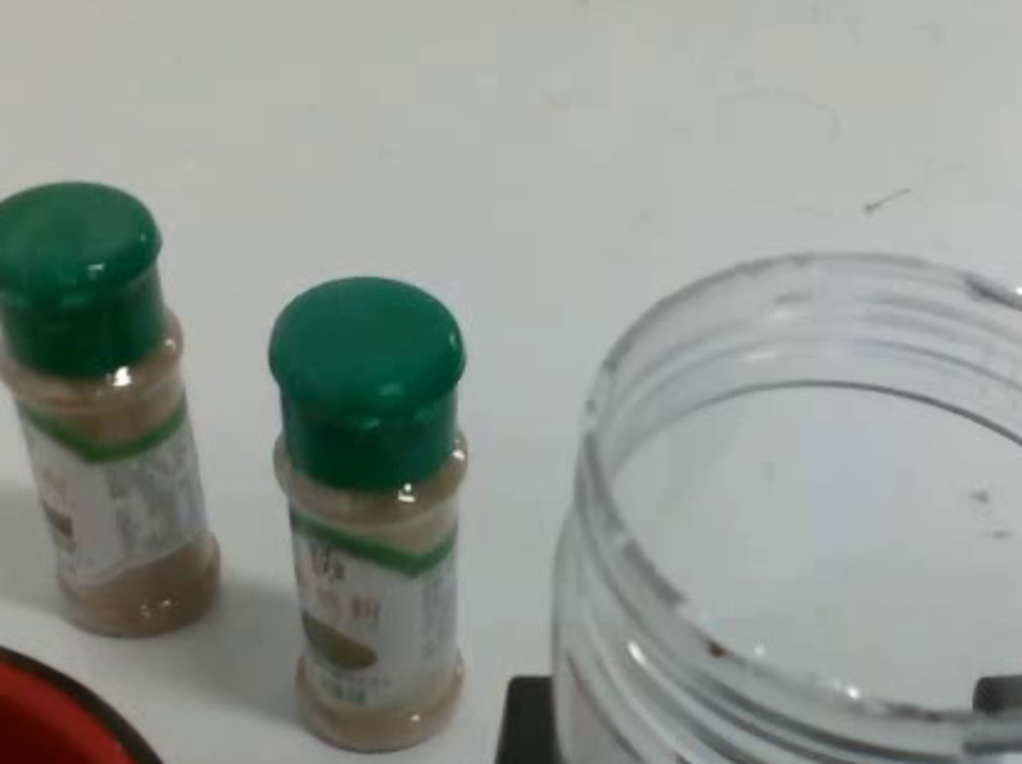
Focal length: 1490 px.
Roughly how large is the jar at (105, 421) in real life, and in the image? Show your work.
Real size ≈ 10.7 cm
Endpoints: (52, 184), (153, 635)
Apparent size = √((153 - 52)² + (635 - 184)²) = 462 px
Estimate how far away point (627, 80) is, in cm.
56.4
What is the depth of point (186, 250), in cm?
47.7
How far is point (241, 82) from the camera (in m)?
0.554
